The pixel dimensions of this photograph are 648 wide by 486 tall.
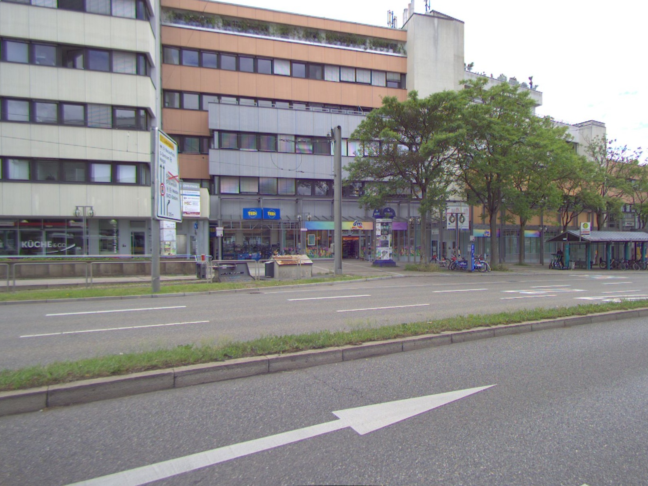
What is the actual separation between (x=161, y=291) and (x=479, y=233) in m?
36.4

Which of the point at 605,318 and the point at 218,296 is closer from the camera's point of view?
the point at 605,318

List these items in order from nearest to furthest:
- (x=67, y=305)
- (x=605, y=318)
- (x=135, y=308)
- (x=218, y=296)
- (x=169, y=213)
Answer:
(x=605, y=318)
(x=135, y=308)
(x=67, y=305)
(x=218, y=296)
(x=169, y=213)

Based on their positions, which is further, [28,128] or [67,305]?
[28,128]

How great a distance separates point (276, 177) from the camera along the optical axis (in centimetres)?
3643

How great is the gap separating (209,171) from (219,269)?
1847 cm

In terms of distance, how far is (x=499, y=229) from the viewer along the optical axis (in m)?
40.2

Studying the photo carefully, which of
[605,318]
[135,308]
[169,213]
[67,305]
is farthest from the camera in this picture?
[169,213]

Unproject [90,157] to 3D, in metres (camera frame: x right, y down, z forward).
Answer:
(-16.20, -5.72, 28.61)

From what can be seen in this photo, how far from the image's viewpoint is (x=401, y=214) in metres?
39.1

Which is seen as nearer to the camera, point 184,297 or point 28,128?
point 184,297

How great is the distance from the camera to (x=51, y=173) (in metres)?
30.5

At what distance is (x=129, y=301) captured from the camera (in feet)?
39.9

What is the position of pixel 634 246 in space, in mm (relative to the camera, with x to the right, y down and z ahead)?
(33443, 360, 41402)

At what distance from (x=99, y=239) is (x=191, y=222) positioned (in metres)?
10.8

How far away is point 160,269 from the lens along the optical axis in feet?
70.4

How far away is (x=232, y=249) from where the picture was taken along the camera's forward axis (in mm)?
38018

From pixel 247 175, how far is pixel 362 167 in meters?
12.6

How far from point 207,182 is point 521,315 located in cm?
3410

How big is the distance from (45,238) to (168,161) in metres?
23.5

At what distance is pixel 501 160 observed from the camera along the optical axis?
2536 centimetres

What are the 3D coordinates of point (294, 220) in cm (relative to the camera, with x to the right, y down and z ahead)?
(-259, -197, 3620)

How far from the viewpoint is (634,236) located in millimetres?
36255
